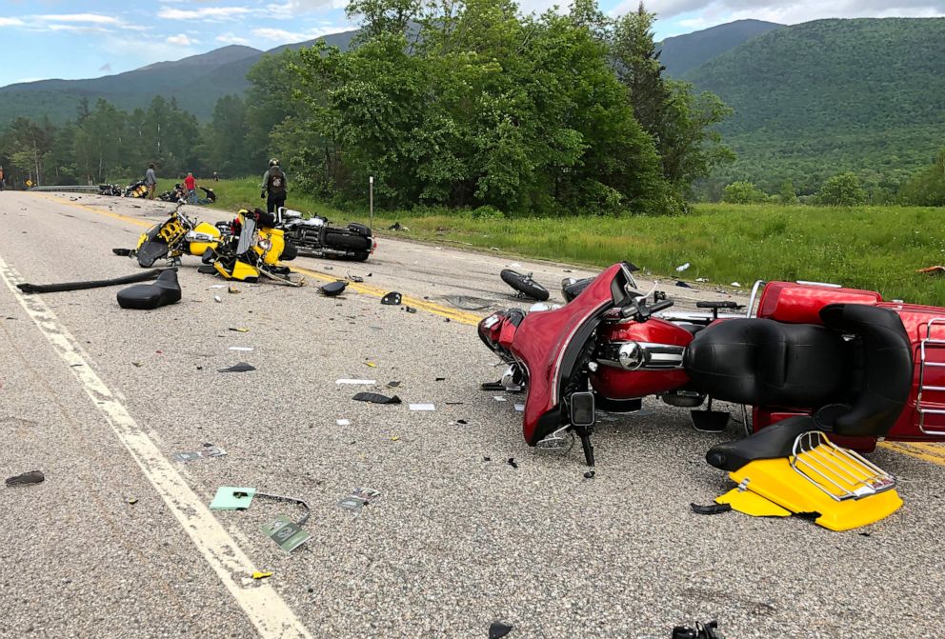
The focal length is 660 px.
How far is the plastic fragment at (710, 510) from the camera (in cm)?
329.3
